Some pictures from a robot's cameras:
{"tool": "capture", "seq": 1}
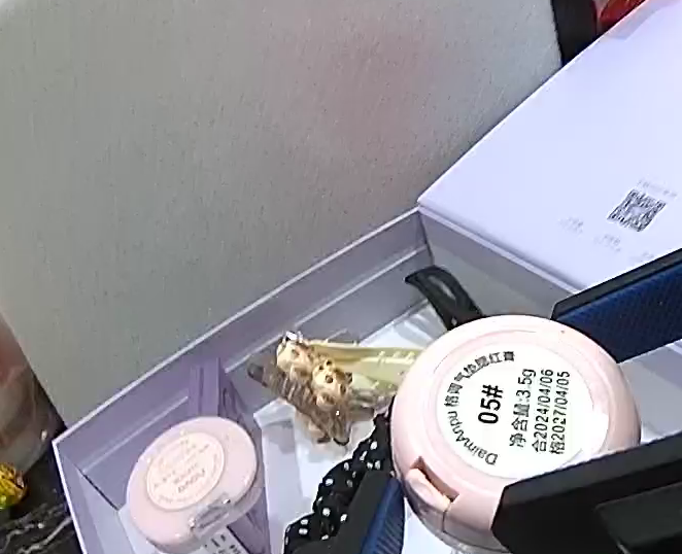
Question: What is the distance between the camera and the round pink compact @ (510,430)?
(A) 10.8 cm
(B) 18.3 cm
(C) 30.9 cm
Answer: (A)

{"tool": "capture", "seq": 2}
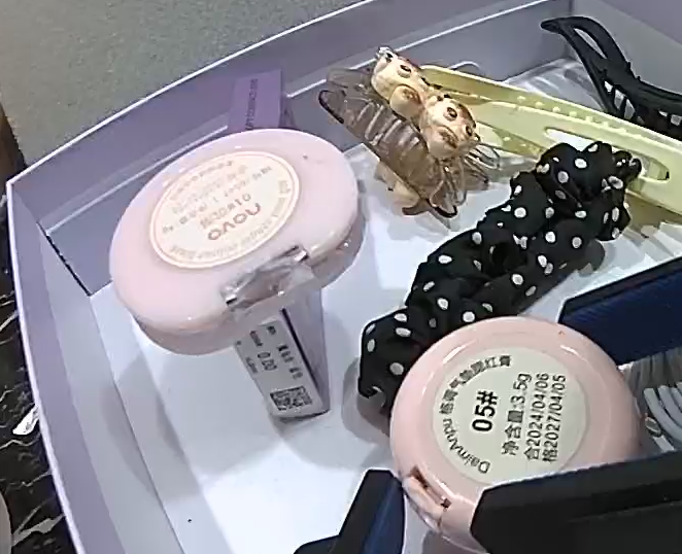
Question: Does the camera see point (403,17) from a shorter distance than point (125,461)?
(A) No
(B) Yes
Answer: (A)

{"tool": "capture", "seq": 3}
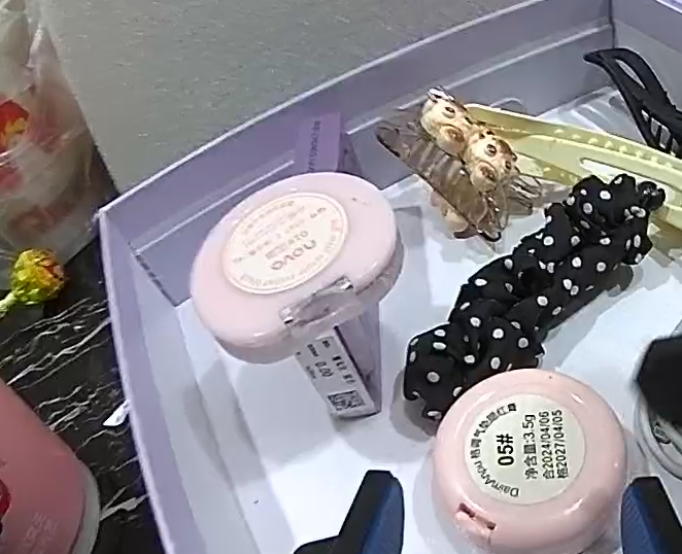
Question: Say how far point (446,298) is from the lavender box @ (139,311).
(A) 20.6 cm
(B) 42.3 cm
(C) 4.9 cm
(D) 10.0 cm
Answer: (D)

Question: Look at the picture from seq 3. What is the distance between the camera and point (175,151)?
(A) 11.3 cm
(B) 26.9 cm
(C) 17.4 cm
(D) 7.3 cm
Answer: (B)

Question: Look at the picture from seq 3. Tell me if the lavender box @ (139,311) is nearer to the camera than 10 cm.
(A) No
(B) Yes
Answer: (A)

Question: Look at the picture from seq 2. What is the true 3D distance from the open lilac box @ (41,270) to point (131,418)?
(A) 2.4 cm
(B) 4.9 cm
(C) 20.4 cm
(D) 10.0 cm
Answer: (B)

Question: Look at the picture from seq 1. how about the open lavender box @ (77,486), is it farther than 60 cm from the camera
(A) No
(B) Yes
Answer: (A)

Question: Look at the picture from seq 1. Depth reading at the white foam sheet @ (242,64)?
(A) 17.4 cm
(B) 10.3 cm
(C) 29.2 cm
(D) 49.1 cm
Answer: (C)

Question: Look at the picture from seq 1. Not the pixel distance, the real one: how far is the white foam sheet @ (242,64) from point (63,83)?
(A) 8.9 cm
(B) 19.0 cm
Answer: (A)

